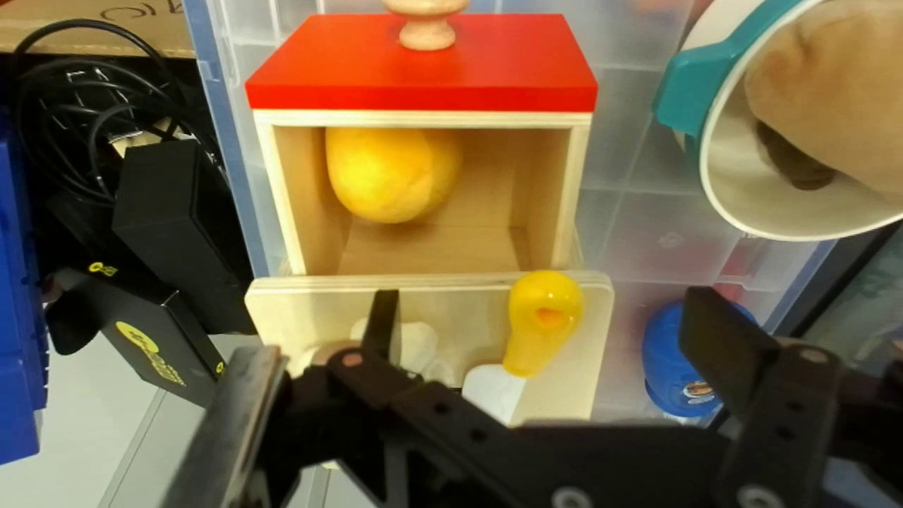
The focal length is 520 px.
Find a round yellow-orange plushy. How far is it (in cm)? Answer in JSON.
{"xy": [391, 173], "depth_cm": 21.4}
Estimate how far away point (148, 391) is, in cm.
127.0
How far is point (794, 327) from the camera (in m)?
0.429
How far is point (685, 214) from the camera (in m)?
0.318
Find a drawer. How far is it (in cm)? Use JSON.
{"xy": [494, 64], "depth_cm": 18.2}
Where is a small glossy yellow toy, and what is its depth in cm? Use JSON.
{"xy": [542, 318], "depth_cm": 18.8}
